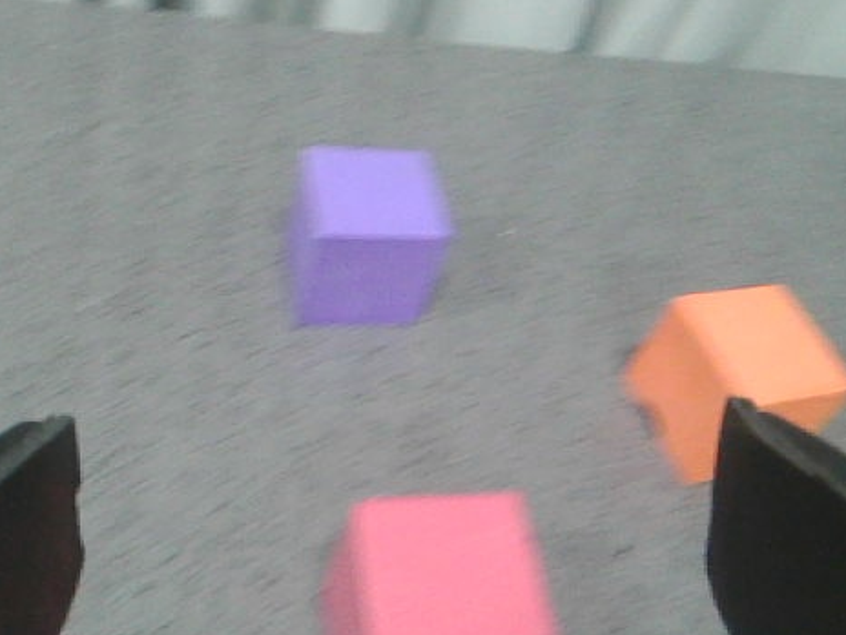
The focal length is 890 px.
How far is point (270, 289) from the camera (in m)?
0.44
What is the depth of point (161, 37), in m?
0.57
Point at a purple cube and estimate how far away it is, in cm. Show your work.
Pixel: (369, 219)
Opposite edges: (371, 148), (371, 323)
Span in pixels = 323 - 148 = 175 px
Actual span: about 8.5 cm
Distance from the camera = focal length * actual span / span in pixels = 890 * 8.5 / 175 = 43.2 cm
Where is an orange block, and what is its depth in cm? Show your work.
Pixel: (717, 347)
Opposite edges: (655, 421), (813, 323)
Span in pixels = sqrt((813 - 655)^2 + (421 - 323)^2) = 186 px
Actual span: about 8.3 cm
Distance from the camera = focal length * actual span / span in pixels = 890 * 8.3 / 186 = 39.7 cm
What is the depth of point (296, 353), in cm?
41.3
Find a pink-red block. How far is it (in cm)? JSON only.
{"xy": [442, 630], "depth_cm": 27.5}
